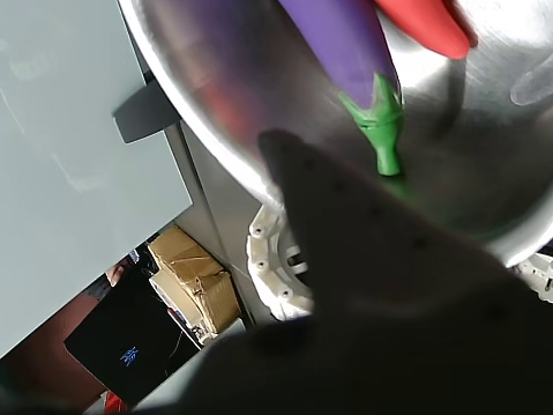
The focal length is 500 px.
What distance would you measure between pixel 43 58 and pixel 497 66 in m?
0.372

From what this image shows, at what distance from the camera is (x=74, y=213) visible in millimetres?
489

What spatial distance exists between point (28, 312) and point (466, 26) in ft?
1.672

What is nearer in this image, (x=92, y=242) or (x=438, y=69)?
(x=438, y=69)

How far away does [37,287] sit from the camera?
0.489 meters

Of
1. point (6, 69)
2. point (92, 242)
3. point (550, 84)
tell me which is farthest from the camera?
point (92, 242)

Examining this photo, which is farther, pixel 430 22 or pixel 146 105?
pixel 146 105

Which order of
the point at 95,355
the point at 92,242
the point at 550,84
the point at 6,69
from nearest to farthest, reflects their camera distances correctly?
1. the point at 550,84
2. the point at 6,69
3. the point at 92,242
4. the point at 95,355

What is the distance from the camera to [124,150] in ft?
1.645

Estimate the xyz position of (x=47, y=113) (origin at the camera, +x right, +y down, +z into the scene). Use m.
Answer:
(-0.215, -0.087, 0.420)

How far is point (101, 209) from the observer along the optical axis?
1.678ft

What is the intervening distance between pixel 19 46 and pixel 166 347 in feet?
2.993

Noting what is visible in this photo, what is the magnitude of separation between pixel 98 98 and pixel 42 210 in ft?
0.415

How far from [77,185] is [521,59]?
0.426 m

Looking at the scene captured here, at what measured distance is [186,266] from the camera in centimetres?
73.2

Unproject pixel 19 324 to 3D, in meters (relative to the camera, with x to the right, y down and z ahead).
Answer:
(-0.293, 0.133, 0.488)

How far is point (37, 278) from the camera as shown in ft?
1.591

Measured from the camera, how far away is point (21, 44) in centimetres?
37.1

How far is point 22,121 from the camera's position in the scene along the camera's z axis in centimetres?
40.4

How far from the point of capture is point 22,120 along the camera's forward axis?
0.403 meters

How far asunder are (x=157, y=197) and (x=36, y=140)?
0.176 m

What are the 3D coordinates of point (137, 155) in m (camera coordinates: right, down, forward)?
(-0.148, -0.055, 0.516)

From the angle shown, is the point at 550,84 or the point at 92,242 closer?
the point at 550,84
